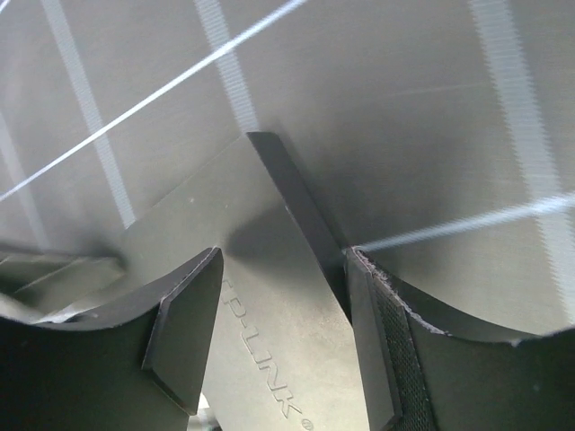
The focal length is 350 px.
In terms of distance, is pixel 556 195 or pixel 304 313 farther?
pixel 304 313

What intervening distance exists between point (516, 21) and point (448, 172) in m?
0.053

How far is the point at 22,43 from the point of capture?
9.22 inches

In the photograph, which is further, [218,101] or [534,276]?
[218,101]

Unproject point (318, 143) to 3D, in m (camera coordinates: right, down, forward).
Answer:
(0.013, -0.032, 0.155)

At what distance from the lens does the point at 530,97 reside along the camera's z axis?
117mm

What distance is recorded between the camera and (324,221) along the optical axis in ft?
0.525

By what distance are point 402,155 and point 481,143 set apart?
1.09 inches

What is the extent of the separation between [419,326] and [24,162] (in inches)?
11.90

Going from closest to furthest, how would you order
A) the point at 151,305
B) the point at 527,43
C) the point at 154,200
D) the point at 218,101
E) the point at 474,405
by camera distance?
the point at 474,405, the point at 151,305, the point at 527,43, the point at 218,101, the point at 154,200

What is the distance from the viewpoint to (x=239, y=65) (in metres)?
0.164

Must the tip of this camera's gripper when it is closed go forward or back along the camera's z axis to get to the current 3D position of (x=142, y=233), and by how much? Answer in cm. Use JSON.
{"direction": "forward", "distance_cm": 3.9}

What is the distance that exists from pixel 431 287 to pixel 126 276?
177 mm

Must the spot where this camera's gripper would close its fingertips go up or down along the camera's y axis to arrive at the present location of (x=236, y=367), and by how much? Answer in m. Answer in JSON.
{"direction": "down", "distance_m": 0.057}

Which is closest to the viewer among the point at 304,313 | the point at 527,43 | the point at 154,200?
the point at 527,43

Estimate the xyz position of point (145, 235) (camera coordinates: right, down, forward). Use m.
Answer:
(-0.077, 0.011, 0.187)

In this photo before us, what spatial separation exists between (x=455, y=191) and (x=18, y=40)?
28.7 centimetres

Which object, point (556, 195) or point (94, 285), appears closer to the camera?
point (556, 195)

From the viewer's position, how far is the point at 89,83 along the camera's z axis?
213mm

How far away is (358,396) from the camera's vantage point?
14.1cm

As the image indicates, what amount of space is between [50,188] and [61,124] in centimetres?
5.0

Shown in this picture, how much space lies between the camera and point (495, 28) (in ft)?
0.387

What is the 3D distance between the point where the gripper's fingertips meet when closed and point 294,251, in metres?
0.009

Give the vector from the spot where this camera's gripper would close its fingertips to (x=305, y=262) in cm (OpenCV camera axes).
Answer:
(1.0, 0.1, -0.8)

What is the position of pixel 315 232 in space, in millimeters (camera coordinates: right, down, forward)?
(11, 7, 147)

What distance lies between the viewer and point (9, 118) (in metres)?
0.259

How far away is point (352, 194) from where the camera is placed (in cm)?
15.2
